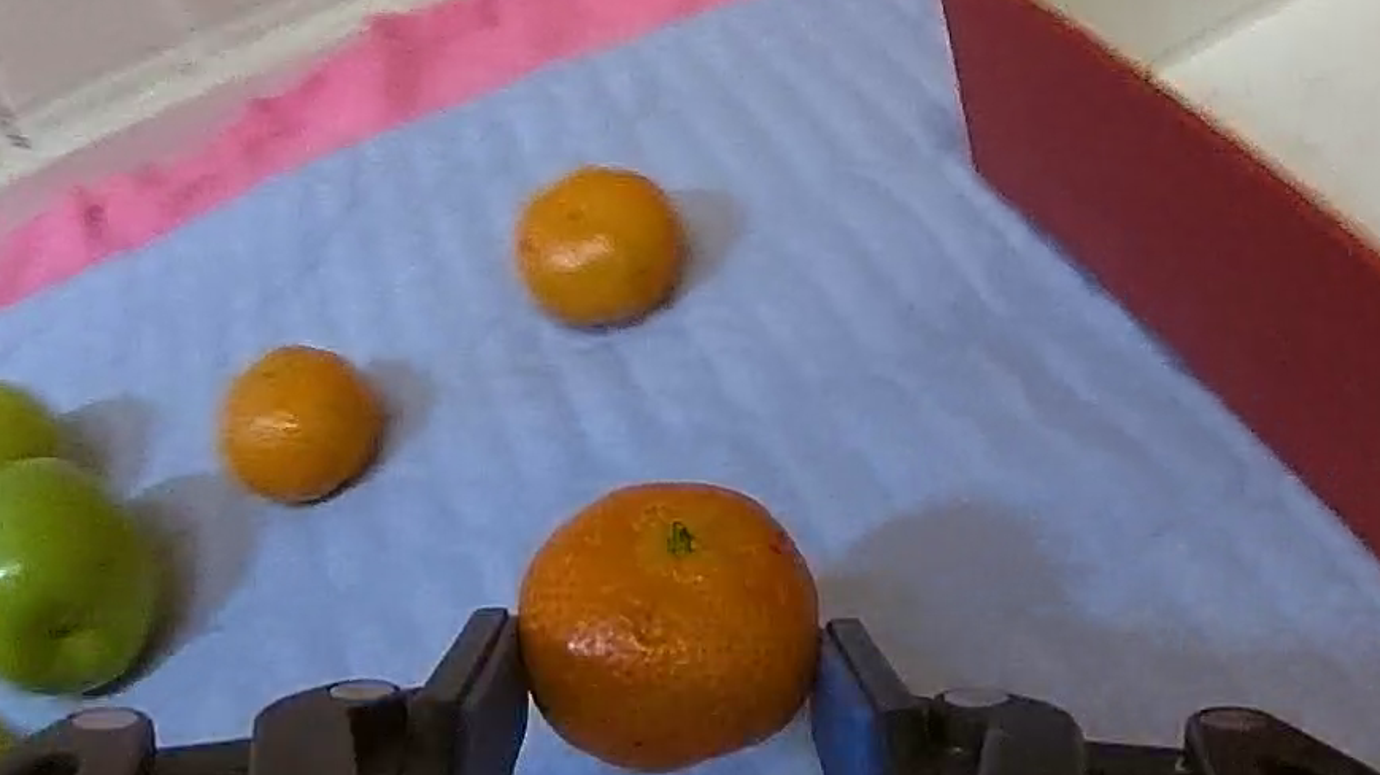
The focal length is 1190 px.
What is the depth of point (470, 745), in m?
0.106
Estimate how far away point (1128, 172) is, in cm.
21.6
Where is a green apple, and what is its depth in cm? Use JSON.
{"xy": [45, 562], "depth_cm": 21.7}
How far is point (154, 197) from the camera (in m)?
0.367
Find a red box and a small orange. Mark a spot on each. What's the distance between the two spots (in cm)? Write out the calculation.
Red box: at (1253, 212), depth ≈ 18.1 cm
Small orange: at (670, 605), depth ≈ 12.6 cm
Offset in the image plane ≈ 10.9 cm
Depth offset = 18.1 − 12.6 = 5.5 cm
Straight-line distance = √(offset in the image plane² + depth offset²) = √(10.9² + 5.5²) = 12.2 cm
